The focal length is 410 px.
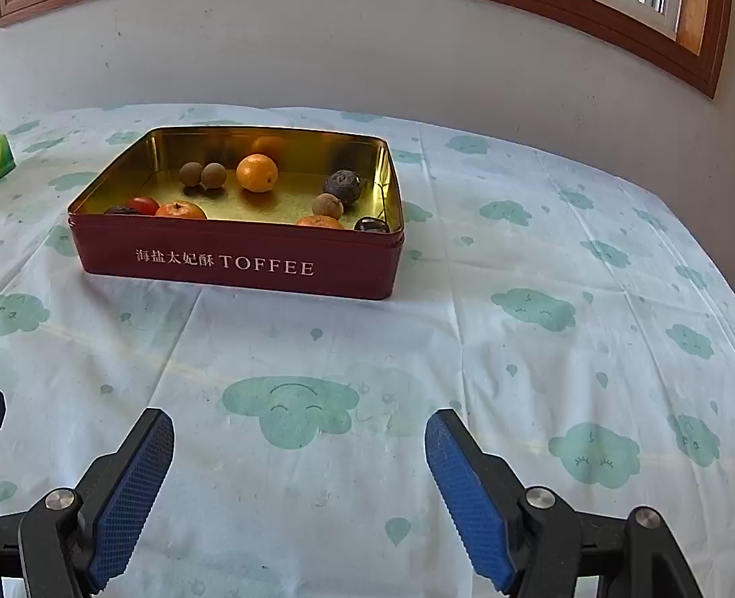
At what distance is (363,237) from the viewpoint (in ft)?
0.812

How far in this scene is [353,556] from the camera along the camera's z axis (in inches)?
6.06

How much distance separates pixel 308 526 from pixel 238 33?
2.410 feet

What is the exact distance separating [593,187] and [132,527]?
633 mm

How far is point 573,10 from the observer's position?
20.06 inches

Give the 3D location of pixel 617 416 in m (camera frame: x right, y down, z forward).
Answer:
(0.170, 0.075, 0.231)

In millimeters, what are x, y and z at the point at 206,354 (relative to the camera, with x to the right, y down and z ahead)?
(-91, 32, 223)

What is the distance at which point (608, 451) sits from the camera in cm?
21.1

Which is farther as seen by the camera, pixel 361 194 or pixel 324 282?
pixel 361 194

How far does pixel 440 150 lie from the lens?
0.512 m

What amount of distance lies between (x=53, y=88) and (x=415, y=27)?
0.769 m

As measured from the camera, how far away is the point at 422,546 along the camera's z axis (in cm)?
16.1

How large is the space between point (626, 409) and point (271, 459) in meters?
0.232

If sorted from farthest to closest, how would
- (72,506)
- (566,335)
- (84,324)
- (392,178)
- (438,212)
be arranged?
1. (438,212)
2. (392,178)
3. (566,335)
4. (84,324)
5. (72,506)

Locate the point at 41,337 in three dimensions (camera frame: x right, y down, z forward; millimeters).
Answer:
(-208, 24, 205)

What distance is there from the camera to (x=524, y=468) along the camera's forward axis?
0.198 meters

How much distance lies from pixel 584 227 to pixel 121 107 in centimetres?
69.4

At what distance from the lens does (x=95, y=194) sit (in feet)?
0.874

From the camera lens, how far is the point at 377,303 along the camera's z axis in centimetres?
27.6

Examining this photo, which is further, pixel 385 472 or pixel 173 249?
pixel 173 249

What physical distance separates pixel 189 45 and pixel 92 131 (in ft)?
0.871

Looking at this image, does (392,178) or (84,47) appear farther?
(84,47)

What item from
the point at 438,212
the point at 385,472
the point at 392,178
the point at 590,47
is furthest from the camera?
the point at 590,47
